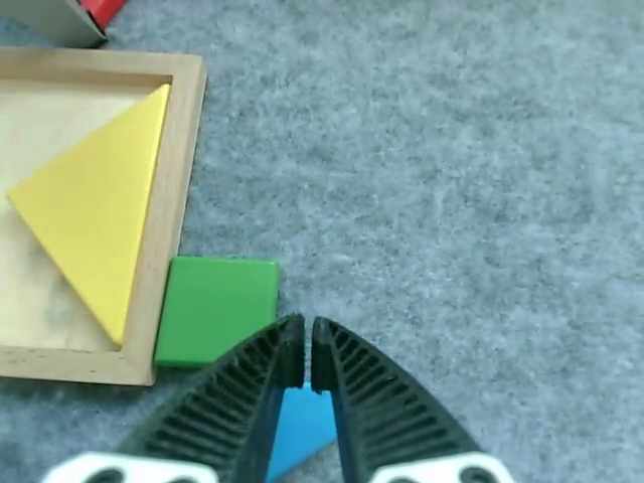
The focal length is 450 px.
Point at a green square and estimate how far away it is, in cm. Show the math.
Location: (216, 306)
Edges: (163, 310), (276, 315)
Size in pixels = √((276 − 163)² + (315 − 310)²) = 113 px
Physical size ≈ 3.6 cm
Distance = focal length × physical size ÷ size in pixels = 450 × 3.6 ÷ 113 = 14.3 cm
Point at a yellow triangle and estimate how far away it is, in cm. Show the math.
Location: (91, 212)
Edges: (9, 189), (146, 215)
Size in pixels = √((146 − 9)² + (215 − 189)²) = 139 px
Physical size ≈ 4.8 cm
Distance = focal length × physical size ÷ size in pixels = 450 × 4.8 ÷ 139 = 15.5 cm
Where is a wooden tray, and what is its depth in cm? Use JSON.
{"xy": [187, 131], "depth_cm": 16.7}
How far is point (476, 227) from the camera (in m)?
0.16
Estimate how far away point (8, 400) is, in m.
0.14
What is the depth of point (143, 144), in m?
0.16
